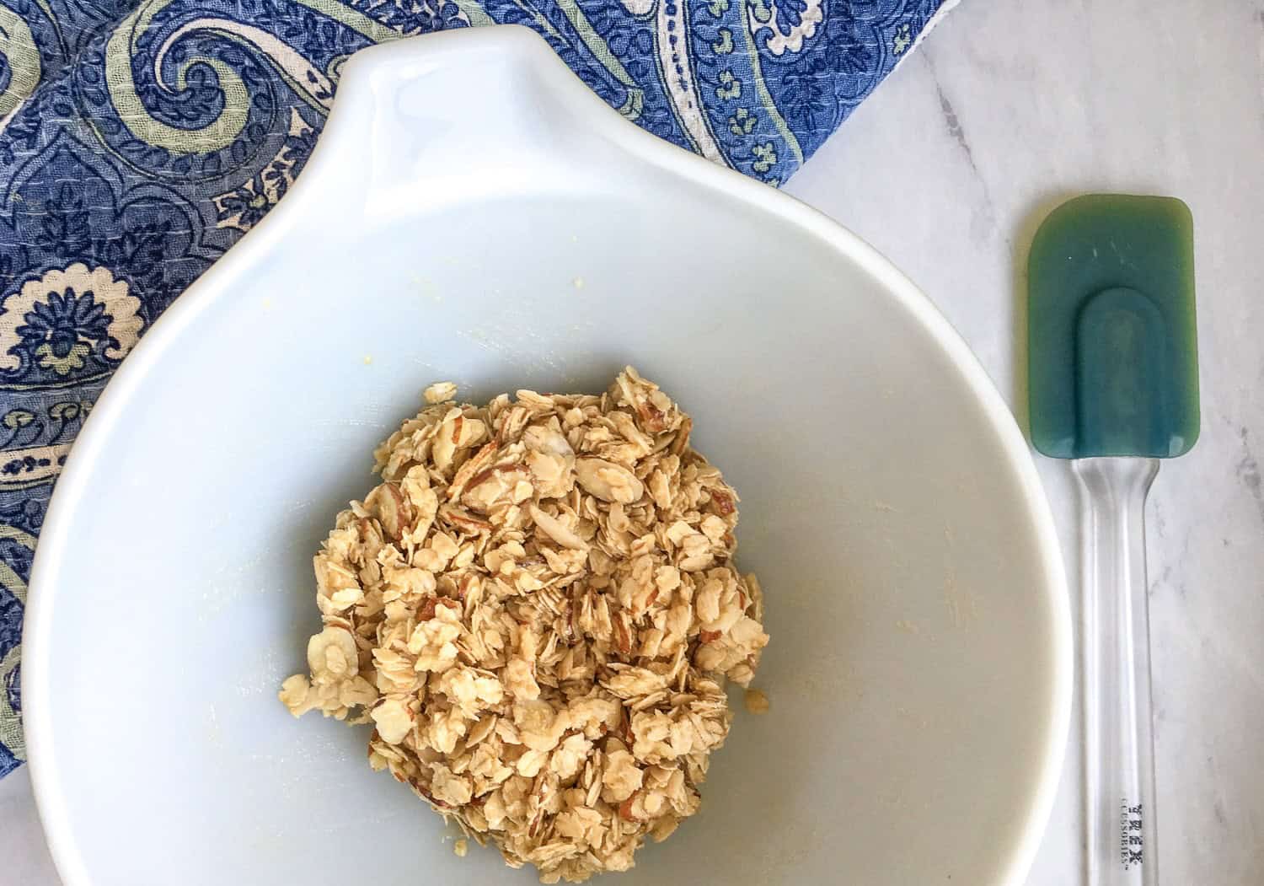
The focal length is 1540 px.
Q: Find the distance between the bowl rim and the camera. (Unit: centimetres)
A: It's roughly 39.9 cm from the lens.
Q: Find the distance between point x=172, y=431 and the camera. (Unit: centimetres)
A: It's roughly 40.1 cm from the lens.
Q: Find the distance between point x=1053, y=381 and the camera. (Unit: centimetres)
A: It's roughly 51.0 cm from the lens.
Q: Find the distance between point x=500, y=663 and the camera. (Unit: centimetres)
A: It's roughly 42.8 cm from the lens.
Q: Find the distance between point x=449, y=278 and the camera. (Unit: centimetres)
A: It's roughly 42.9 cm from the lens.
